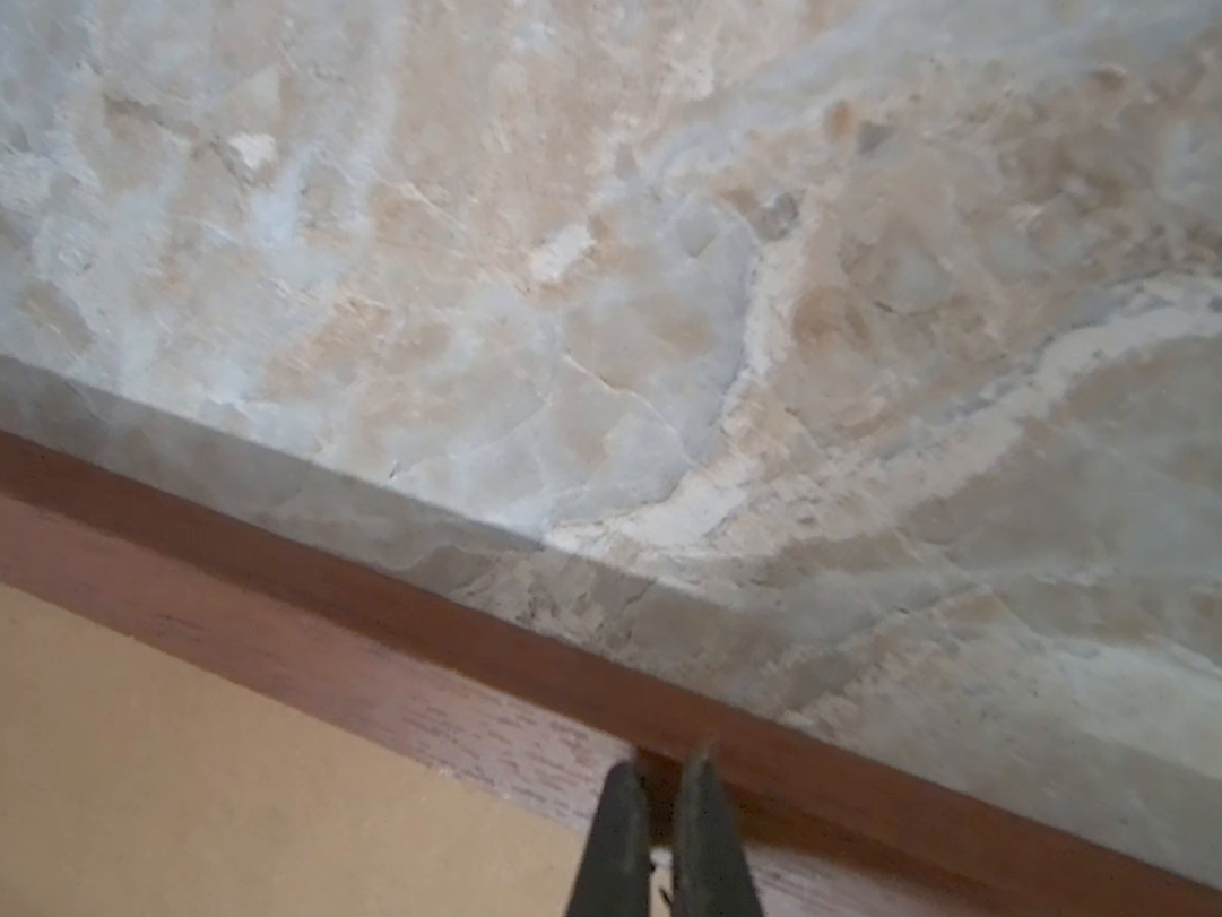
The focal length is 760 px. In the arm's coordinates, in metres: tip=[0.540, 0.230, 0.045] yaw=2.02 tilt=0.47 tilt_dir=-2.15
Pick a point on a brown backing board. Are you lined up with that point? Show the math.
Brown backing board: at (895, 864)
Where the gripper would land: (686, 757)
Offset right in the image ~ 0.028 m
Offset up in the image ~ -0.007 m
Image right, in the arm's axes = (cos(yaw), sin(yaw)) = (cos(2.02), sin(2.02)) = (-0.434, 0.901)
Image up, in the arm's axes = (-sin(yaw), cos(yaw)) = (-0.901, -0.434)
Move = offset right * image right + offset up * image up = 0.028 * (-0.434, 0.901) + (-0.007) * (-0.901, -0.434) = (-0.006, 0.028) m
Target = tip + move = (0.540, 0.230) + (-0.006, 0.028) = (0.534, 0.258) m
Length of the move = sqrt((-0.006)**2 + 0.028**2) = 0.029 m
Lined up (within 0.02 m)? 0.029 >= 0.02, so no
